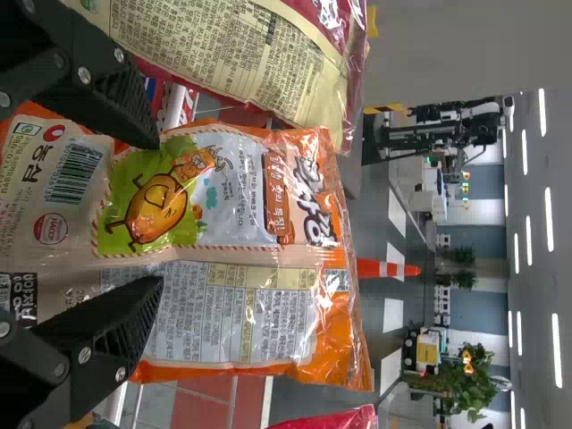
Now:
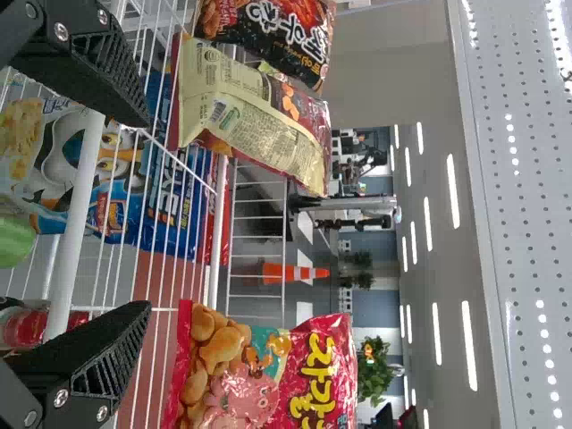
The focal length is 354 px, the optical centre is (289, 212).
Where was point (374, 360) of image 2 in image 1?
[473, 370]
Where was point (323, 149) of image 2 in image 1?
[346, 66]
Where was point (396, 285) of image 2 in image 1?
[504, 287]
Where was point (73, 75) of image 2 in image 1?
on the gripper
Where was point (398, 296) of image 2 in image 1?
[506, 299]
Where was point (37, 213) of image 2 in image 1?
out of view
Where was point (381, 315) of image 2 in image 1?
[484, 320]
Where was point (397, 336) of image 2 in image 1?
[503, 345]
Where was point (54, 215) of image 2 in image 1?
out of view
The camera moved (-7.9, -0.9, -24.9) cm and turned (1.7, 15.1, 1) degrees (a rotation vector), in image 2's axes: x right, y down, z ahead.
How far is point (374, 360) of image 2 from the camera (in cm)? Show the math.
In image 1: (473, 370)
Lens distortion: small
Without the rotation = (473, 370) rotated by (-1.7, -15.1, -1) degrees = (371, 365)
Parallax in y = 365 - 360 = 5 px, too small to triangulate
Depth by eye ~ 660.9 cm
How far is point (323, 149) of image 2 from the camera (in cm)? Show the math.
In image 1: (346, 66)
Lens distortion: small
Without the rotation = (346, 66) rotated by (-1.7, -15.1, -1) degrees = (250, 79)
Parallax in x = 250 - 323 = -73 px
Pixels from centre = 250 - 289 = -39 px
Depth = (focal length * move right - pixels from centre * move ahead) / parallax = (354 * (-7.9) - (-39) * (-24.9)) / (-73) = (-2796.6 - 971.1) / (-73) = -3767.7 / (-73) = 51.6 cm
